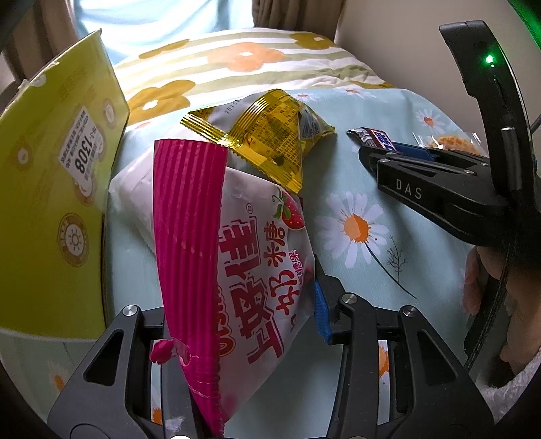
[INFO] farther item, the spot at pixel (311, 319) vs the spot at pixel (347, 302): spot at pixel (311, 319)
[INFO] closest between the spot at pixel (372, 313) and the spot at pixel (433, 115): spot at pixel (372, 313)
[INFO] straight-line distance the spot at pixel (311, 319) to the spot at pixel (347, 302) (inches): 1.6
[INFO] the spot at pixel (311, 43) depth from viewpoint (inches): 27.2
